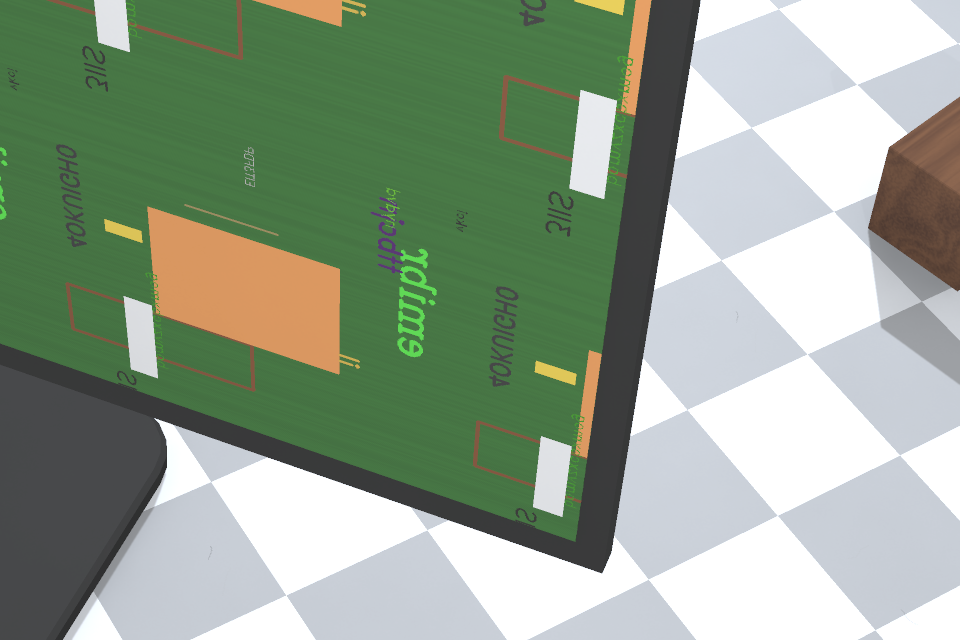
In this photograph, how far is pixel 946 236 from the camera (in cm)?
88.2

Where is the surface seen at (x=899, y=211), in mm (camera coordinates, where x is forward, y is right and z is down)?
(896, 169, -44)

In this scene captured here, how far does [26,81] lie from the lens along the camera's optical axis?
0.578 metres

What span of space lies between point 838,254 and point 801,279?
0.87 inches

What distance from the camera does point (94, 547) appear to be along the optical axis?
777mm

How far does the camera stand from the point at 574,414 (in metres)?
0.589

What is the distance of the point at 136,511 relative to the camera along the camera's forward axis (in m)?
0.792

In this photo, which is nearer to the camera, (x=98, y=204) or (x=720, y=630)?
(x=98, y=204)

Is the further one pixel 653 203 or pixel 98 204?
pixel 98 204

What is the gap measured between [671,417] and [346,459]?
23.0 centimetres

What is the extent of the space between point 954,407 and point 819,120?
0.534 ft

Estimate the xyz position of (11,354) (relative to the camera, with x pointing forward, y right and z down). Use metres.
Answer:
(0.669, -0.141, 0.010)

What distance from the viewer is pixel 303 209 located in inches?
22.54

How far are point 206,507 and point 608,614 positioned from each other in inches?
5.89

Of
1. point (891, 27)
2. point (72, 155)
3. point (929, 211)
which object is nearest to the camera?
point (72, 155)

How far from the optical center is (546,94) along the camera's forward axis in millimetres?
513

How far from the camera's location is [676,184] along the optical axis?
927mm

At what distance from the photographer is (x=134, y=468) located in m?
0.801

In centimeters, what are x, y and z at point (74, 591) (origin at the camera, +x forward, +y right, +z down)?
(76.4, -13.9, 9.3)

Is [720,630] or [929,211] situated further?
[929,211]

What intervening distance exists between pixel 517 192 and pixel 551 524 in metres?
0.125

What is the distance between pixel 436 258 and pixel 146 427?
277 millimetres

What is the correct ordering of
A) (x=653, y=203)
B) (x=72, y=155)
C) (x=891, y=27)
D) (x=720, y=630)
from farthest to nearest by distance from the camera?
(x=891, y=27) → (x=720, y=630) → (x=72, y=155) → (x=653, y=203)
